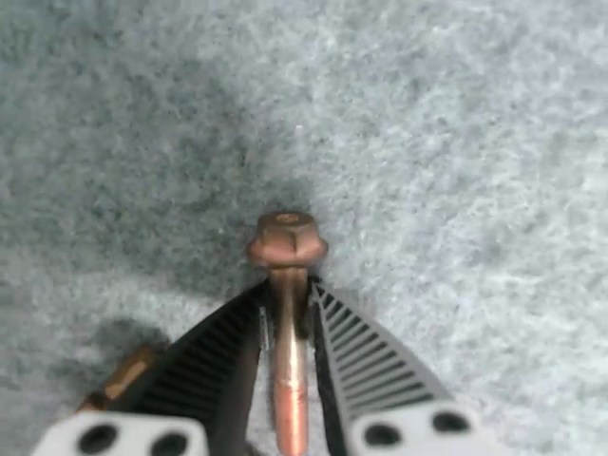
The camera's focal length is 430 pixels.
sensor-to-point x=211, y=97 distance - 9.8 cm
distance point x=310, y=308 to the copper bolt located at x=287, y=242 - 2.1 cm
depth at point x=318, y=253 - 10.1 cm
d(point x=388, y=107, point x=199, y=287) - 6.5 cm
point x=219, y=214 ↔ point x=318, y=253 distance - 2.7 cm
